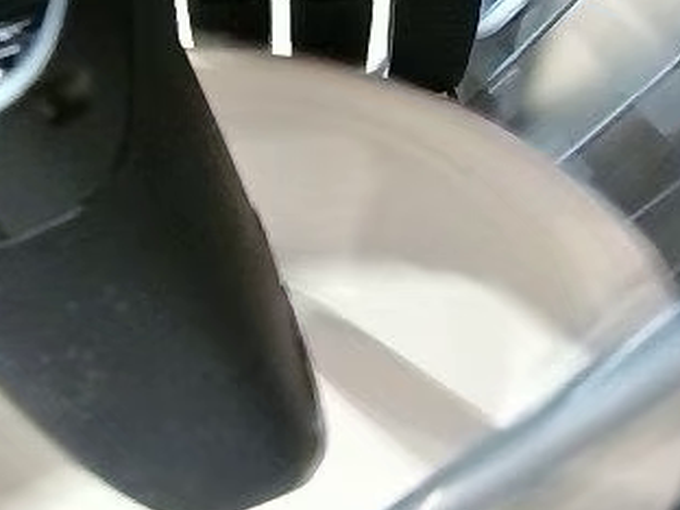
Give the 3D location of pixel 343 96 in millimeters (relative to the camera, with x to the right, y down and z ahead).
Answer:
(0, -26, 107)

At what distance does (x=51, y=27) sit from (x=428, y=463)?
12.1 cm

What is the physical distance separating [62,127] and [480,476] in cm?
11.8

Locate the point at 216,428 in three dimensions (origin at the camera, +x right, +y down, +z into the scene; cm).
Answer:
(-1.8, 2.5, 9.5)

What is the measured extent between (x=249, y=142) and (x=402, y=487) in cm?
8.5

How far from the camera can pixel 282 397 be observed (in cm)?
10.0

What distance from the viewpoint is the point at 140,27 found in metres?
0.06

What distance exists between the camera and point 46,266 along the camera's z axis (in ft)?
0.22

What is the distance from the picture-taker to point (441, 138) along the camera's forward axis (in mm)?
113

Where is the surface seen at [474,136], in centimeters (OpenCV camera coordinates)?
(2.2, -2.0, 11.3)

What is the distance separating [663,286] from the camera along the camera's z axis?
130 mm

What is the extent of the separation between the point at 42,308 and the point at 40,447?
11.7 centimetres

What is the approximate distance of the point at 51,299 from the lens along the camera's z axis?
7.0 centimetres

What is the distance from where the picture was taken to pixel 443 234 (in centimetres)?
13.0

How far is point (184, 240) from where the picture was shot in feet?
0.24

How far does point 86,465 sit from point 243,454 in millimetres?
24

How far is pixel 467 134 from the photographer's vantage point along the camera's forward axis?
0.11 meters
